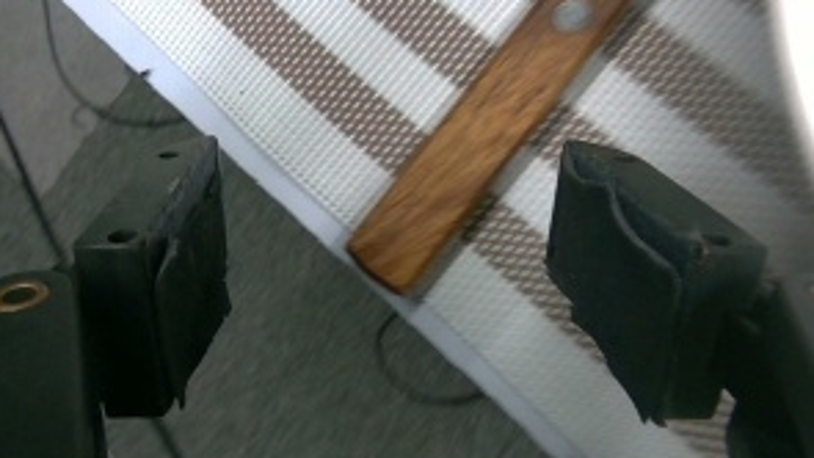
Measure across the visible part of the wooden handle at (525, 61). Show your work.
Physical size ≈ 1.4 cm
Edge pixels: (504, 45), (563, 90)
Apparent size = √((563 - 504)² + (90 - 45)²) = 74 px
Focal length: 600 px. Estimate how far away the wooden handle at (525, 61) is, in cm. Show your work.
Distance from the camera = focal length · physical size / apparent size = 600 · 1.4 / 74 = 11.4 cm
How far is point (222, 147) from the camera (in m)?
0.137
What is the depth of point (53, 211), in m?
1.048
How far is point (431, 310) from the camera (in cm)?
12.6
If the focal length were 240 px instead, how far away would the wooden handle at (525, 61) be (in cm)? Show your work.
Distance from the camera = focal length · physical size / apparent size = 240 · 1.4 / 74 = 4.5 cm
